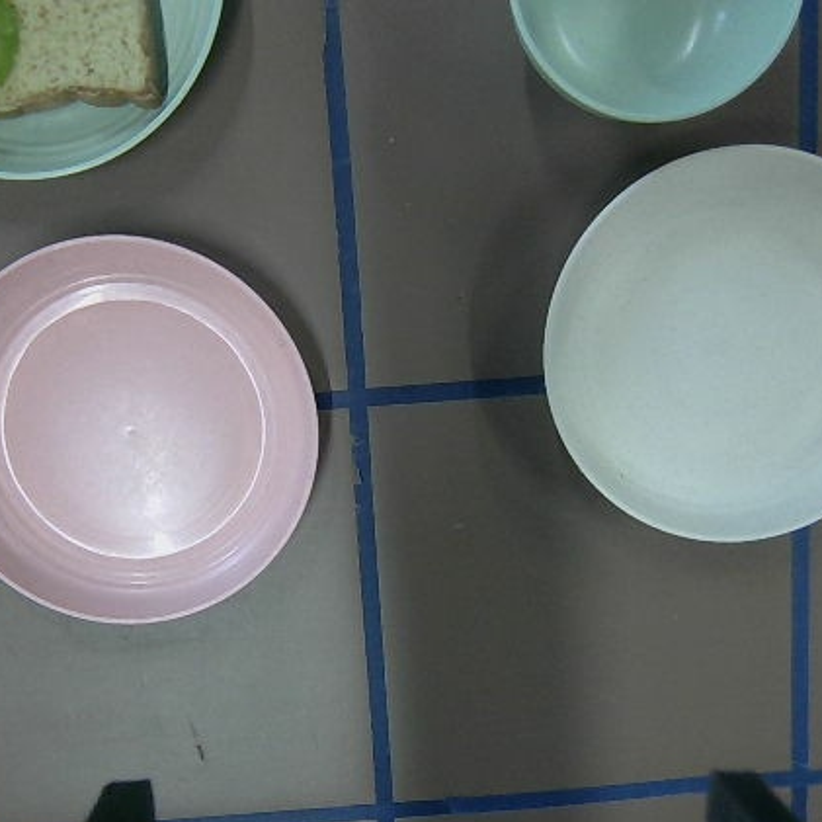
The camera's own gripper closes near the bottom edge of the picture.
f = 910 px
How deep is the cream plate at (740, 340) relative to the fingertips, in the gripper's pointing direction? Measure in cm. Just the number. 33.6
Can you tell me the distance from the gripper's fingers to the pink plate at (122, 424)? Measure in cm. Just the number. 36.8
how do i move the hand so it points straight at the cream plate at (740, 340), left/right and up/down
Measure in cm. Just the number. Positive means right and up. (19.1, 9.0)
